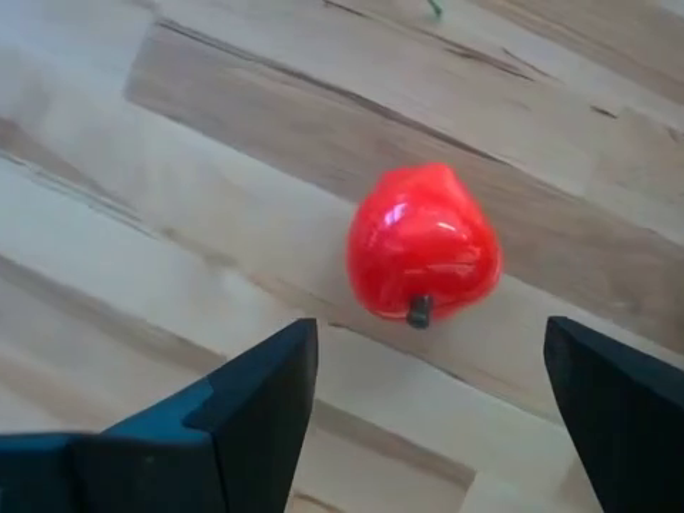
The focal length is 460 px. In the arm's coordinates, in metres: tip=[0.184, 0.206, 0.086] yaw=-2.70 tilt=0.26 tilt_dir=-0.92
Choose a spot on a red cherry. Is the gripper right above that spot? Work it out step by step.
Red cherry: pixel (423, 254)
Spot straight below the gripper: (433, 300)
Error right in the picture ≈ -0.004 m
Error up in the picture ≈ 0.015 m
Picture right, in the arm's axes = (cos(yaw), sin(yaw)) = (cos(-2.70), sin(-2.70)) = (-0.904, -0.427)
Picture up, in the arm's axes = (-sin(yaw), cos(yaw)) = (0.427, -0.904)
Move = error right × picture right + error up × picture up = -0.004 × (-0.904, -0.427) + 0.015 × (0.427, -0.904) = (0.010, -0.012) m
Goal = tip + move = (0.184, 0.206) + (0.010, -0.012) = (0.194, 0.194) m
Distance to move = √(0.010² + (-0.012)²) = 0.016 m
Lined up (within 0.02 m)? 0.016 < 0.02, so yes
